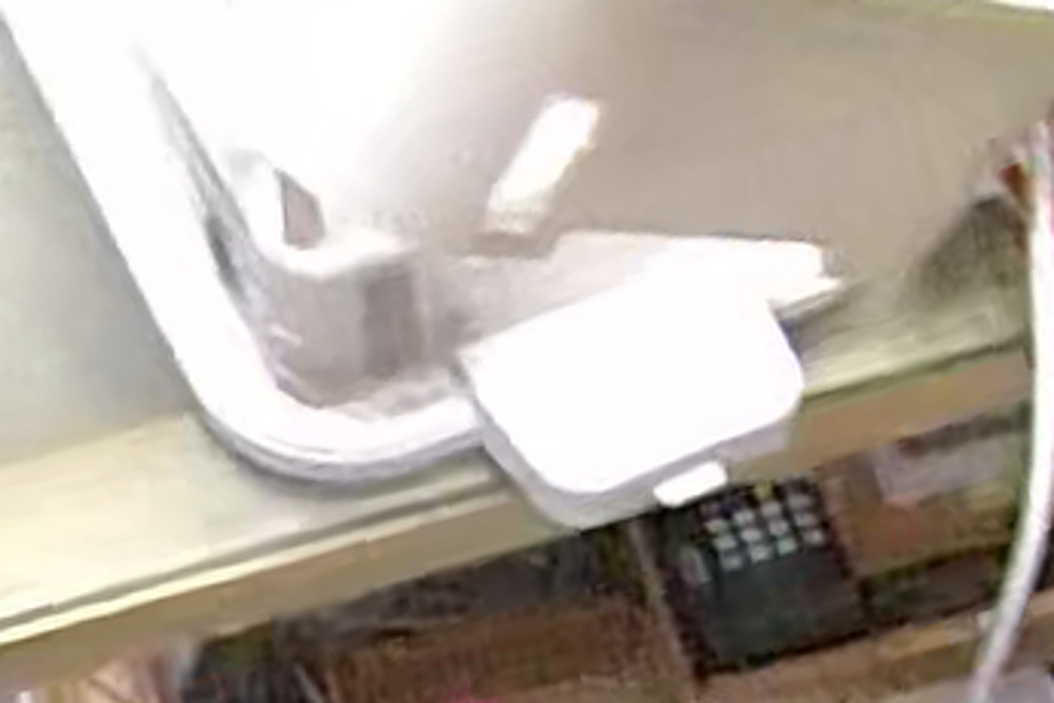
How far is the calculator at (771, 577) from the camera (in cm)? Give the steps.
Opposite edges: (670, 606), (842, 545)
Actual span ≈ 7.1 cm
Span in pixels = √((842 − 670)² + (606 − 545)²) = 182 px
Focal length ≈ 2020 px
Distance = focal length × actual span / span in pixels = 2020 × 7.1 / 182 = 78.8 cm
